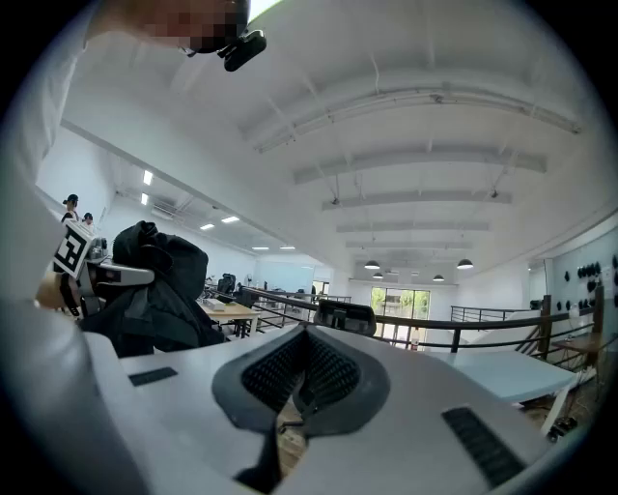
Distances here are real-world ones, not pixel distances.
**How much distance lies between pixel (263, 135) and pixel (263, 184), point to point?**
Approx. 0.90 m.

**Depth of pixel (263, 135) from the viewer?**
Approx. 1.98 m.

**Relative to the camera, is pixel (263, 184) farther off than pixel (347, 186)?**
No.

